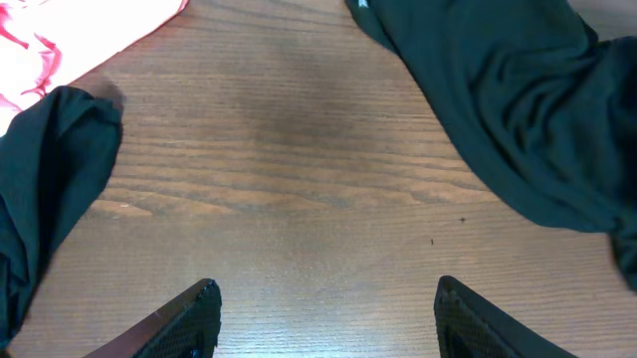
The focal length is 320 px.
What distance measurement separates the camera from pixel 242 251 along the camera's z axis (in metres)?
0.288

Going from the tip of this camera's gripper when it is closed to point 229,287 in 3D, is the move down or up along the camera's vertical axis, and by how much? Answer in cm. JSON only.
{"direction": "down", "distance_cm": 6.0}

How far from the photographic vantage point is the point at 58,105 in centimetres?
24.5

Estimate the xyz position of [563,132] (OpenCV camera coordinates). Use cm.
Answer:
(24.1, -4.6, 31.8)

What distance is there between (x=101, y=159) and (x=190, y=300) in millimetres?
264

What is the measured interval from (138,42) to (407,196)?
0.312 metres

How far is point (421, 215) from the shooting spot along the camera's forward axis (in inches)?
12.20

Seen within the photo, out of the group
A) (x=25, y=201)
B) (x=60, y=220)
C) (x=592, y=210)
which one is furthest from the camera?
(x=592, y=210)

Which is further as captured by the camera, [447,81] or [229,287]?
[447,81]

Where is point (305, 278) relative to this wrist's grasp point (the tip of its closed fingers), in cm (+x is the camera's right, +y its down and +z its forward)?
(-1.3, 5.5, 19.2)

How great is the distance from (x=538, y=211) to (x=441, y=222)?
10.2 cm

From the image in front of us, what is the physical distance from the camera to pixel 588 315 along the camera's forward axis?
11.86 inches

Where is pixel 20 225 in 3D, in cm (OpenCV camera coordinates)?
(-22.1, 3.4, 23.5)

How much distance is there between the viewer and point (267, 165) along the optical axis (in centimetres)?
30.8

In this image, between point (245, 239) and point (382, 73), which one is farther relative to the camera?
point (382, 73)

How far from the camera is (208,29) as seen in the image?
1.107 ft

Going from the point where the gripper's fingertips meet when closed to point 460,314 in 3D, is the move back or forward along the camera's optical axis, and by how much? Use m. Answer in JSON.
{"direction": "back", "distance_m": 0.025}

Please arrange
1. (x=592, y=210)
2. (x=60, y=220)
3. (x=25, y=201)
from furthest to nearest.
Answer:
(x=592, y=210) > (x=60, y=220) > (x=25, y=201)

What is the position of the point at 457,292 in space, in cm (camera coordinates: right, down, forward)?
(3.3, 2.8, 7.8)

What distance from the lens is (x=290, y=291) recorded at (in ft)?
0.930

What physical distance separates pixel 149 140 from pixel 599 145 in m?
0.433

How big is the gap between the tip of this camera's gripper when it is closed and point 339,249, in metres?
0.204

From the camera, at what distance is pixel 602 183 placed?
31.1 centimetres

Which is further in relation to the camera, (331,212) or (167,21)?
(167,21)

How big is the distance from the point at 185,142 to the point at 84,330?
17.8cm

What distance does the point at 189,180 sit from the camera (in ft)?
0.979

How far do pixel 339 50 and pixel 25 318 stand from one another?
37.1cm
